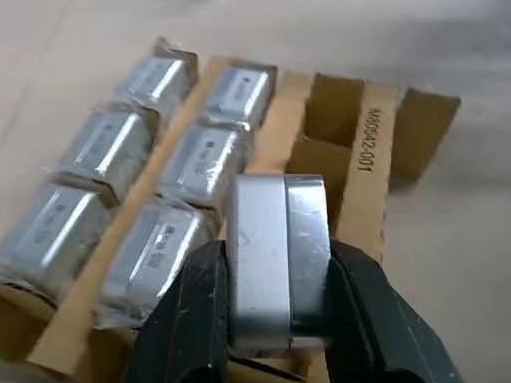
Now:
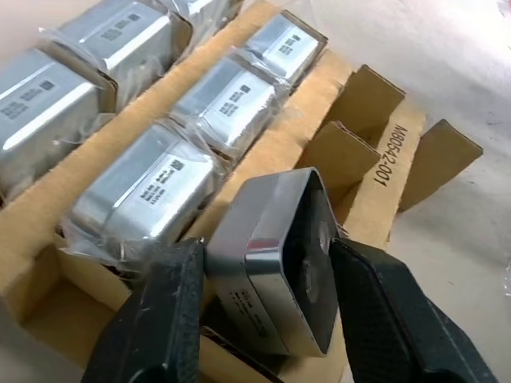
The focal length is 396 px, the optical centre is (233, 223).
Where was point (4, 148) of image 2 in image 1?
[42, 267]
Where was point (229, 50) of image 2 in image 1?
[192, 116]
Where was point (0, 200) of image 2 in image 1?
[53, 305]
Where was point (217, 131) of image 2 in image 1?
[196, 190]
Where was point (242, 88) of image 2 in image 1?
[207, 145]
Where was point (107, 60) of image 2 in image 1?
[99, 168]
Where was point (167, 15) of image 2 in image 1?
[134, 112]
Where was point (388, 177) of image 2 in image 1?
[372, 162]
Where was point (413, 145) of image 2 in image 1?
[390, 122]
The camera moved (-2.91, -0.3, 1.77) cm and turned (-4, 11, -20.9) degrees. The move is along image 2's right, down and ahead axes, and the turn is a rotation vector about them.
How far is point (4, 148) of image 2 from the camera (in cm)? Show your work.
Match in image 1: (42, 267)
Lens distortion: small
Corrected for the turn = (42, 267) rotated by (4, -11, 20.9) degrees = (-60, 149)
Parallax in x = -60 - 4 = -64 px
Pixels from centre = -60 - 233 = -293 px
Depth = (focal length · move right - pixels from centre · move ahead) / parallax = (396 · (-2.91) - (-293) · 1.77) / (-64) = (-1152.36 - (-518.61)) / (-64) = -633.75 / (-64) = 9.9 cm
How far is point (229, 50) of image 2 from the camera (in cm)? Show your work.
Match in image 1: (192, 116)
Lens distortion: small
Corrected for the turn = (192, 116) rotated by (4, -11, 20.9) degrees = (162, 60)
Parallax in x = 162 - 229 = -67 px
Pixels from centre = 162 - 233 = -71 px
Depth = (focal length · move right - pixels from centre · move ahead) / parallax = (396 · (-2.91) - (-71) · 1.77) / (-67) = (-1152.36 - (-125.67)) / (-67) = -1026.69 / (-67) = 15.3 cm
